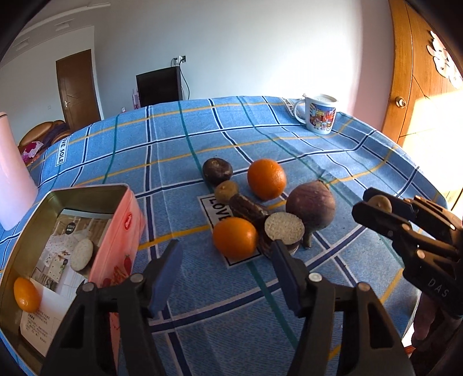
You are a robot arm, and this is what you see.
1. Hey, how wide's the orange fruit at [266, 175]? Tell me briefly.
Somewhere near 4.1 cm.
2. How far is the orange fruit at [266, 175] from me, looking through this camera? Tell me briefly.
Depth: 18.0 cm.
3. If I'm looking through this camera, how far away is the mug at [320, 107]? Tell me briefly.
It's roughly 34.4 cm from the lens.
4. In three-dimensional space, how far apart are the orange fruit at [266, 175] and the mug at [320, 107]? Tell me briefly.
It's about 31.7 cm.
